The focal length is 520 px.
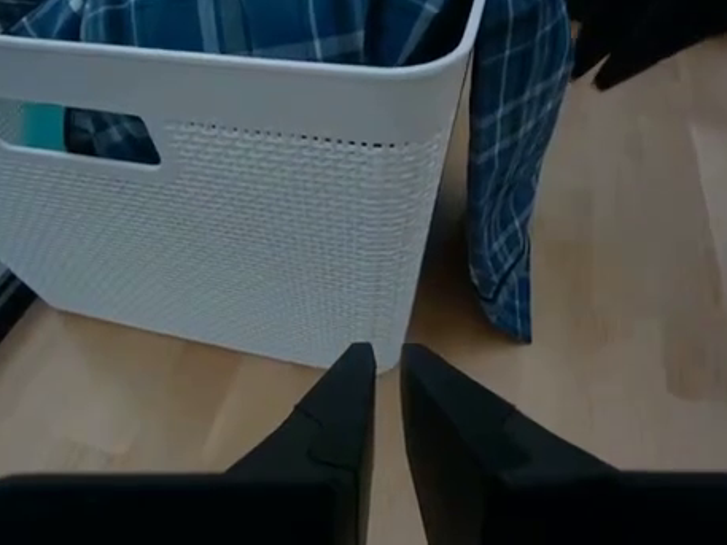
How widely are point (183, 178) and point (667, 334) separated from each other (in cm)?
31.6

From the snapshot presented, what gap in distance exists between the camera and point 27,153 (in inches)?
8.21

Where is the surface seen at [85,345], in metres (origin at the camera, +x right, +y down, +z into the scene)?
(-0.193, 0.051, 0.347)

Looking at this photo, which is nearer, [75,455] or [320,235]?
[320,235]

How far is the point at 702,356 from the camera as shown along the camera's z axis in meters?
0.332

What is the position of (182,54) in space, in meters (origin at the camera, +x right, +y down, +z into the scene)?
(-0.055, -0.065, 0.153)

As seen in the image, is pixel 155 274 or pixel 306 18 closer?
pixel 306 18

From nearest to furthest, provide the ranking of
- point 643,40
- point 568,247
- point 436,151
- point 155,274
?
point 436,151 → point 155,274 → point 643,40 → point 568,247

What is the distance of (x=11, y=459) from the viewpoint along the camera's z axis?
29.8cm

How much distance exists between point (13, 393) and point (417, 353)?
33.4 centimetres

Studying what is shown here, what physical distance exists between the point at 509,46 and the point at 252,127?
0.337 ft

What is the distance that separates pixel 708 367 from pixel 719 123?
0.277m

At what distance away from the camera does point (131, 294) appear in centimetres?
30.2

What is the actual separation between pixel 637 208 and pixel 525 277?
0.154 metres

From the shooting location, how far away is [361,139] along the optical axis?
16.4cm

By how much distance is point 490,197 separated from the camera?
0.250 metres

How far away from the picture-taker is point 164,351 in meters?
0.342

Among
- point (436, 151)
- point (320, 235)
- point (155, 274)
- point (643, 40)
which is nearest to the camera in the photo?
point (436, 151)

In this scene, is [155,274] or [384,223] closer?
[384,223]

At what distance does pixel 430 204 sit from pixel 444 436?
139 millimetres

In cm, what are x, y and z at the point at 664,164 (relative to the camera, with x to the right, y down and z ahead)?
(25.8, -9.3, 44.9)

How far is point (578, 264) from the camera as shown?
0.382 metres

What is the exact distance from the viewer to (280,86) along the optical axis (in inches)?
6.06
